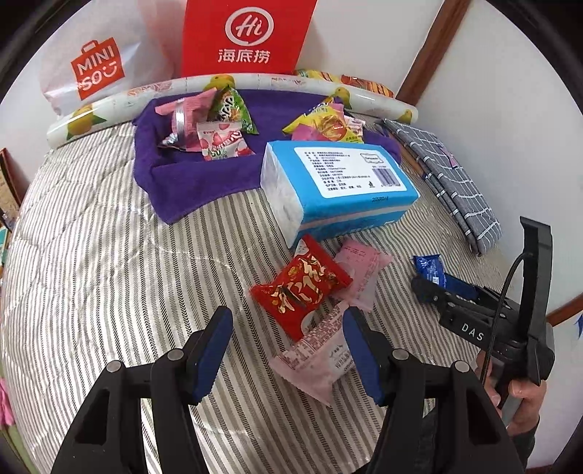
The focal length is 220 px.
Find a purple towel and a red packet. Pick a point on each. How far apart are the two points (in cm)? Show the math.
Purple towel: pixel (179, 181), depth ≈ 18.2 cm
Red packet: pixel (312, 275), depth ≈ 16.9 cm
Gap across the image ≈ 14.5 cm
Depth gap = 18.2 - 16.9 = 1.3 cm
Distance = √(gap across the image² + depth gap²) = √(14.5² + 1.3²) = 14.6 cm
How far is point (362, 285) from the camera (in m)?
0.184
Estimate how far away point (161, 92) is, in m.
0.242
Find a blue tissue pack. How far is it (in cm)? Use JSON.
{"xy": [324, 190], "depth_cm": 17.4}
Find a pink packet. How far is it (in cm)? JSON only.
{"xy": [361, 260], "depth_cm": 19.2}
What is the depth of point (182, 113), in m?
0.195
